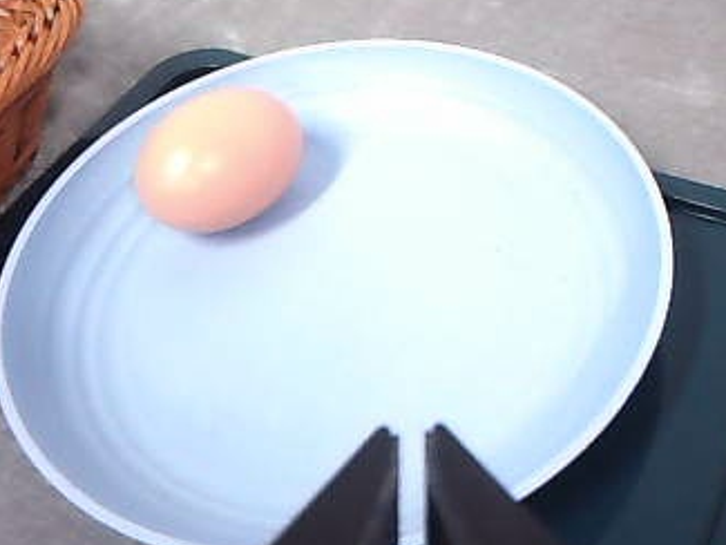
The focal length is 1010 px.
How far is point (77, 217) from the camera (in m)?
0.325
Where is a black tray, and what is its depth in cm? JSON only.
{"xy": [664, 505], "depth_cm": 26.2}
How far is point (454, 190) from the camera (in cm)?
33.7
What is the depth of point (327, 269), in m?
0.323
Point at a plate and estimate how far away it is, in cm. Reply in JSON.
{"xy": [461, 262], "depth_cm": 31.8}
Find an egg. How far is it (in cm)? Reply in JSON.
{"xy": [217, 161], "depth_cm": 31.0}
